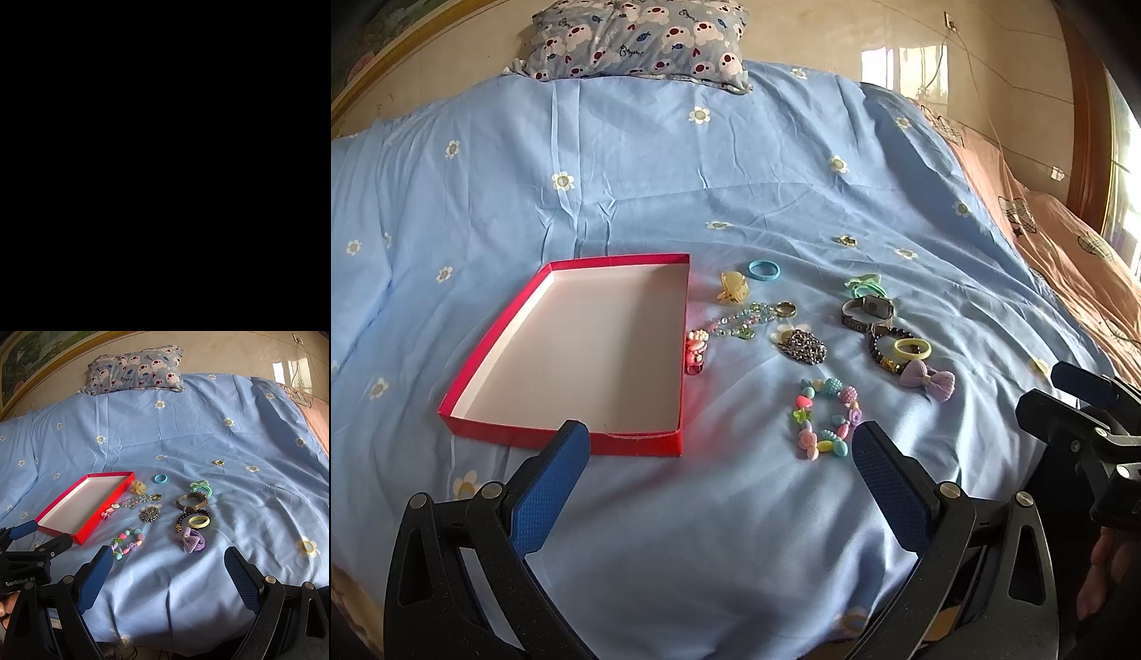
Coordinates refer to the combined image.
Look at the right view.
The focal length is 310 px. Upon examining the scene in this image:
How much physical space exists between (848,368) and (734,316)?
13.2cm

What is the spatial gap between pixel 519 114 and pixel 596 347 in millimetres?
580

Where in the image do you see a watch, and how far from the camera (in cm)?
(868, 309), 33.2 cm

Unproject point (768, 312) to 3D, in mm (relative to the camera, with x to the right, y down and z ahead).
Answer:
(51, -22, 337)

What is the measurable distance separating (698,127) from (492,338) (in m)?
0.58

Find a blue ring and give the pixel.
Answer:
(762, 270)

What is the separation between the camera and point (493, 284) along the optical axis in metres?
0.43

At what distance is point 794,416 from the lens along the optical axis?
0.695 ft

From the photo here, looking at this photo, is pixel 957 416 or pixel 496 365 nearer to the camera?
pixel 957 416

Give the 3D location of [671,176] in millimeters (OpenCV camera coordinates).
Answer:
(-101, -317, 574)

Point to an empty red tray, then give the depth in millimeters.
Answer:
(584, 347), 292 millimeters

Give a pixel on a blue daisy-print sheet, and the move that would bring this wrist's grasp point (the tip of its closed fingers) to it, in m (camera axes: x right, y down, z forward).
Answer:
(685, 532), offset (-0.020, 0.077, 0.019)

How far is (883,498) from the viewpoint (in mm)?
80

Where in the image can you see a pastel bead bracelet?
(823,419)

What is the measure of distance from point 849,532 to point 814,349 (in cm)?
17.4

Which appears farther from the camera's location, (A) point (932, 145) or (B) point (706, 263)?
(A) point (932, 145)

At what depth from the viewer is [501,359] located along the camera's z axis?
273 mm

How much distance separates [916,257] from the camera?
0.45 meters

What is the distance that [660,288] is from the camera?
38.1cm

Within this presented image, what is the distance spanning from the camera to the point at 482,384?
242 millimetres

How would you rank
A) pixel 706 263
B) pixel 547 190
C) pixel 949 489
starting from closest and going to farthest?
pixel 949 489, pixel 706 263, pixel 547 190

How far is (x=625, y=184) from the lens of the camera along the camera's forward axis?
556 mm
